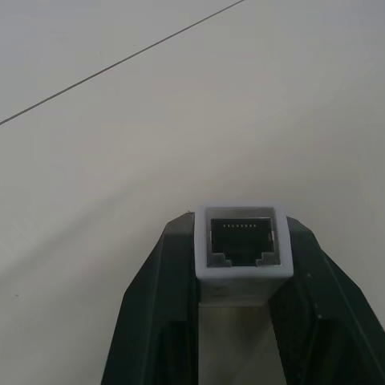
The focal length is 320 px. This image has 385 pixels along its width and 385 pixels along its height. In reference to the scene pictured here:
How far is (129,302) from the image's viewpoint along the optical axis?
0.206ft

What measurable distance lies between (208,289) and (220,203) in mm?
21

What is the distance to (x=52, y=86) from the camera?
0.148 metres

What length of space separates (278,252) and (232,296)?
1.9 cm

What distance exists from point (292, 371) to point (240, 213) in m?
0.037

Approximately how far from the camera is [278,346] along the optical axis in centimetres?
7.5

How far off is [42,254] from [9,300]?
1.5 centimetres

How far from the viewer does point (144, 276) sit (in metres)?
0.068

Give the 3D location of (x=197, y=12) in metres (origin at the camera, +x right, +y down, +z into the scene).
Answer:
(0.003, -0.104, 0.181)

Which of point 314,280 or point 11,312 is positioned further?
point 11,312

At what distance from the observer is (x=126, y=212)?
0.355 ft

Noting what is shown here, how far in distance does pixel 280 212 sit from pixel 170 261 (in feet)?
0.093

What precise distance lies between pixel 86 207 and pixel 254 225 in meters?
0.062

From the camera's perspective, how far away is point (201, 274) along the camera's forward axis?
6.8 cm

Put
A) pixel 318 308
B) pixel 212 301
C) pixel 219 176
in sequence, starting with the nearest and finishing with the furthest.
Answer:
1. pixel 318 308
2. pixel 212 301
3. pixel 219 176

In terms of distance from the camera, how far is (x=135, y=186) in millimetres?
114

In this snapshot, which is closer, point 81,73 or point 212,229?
point 212,229

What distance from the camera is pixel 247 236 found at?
73 millimetres

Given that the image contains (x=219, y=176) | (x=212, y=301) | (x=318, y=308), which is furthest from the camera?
(x=219, y=176)

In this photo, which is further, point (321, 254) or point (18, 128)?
point (18, 128)

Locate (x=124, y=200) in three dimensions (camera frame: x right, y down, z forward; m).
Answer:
(-0.023, 0.003, 0.111)

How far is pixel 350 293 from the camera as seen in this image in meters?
0.062

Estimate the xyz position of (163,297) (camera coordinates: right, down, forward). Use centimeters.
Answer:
(-0.6, 2.0, 6.2)
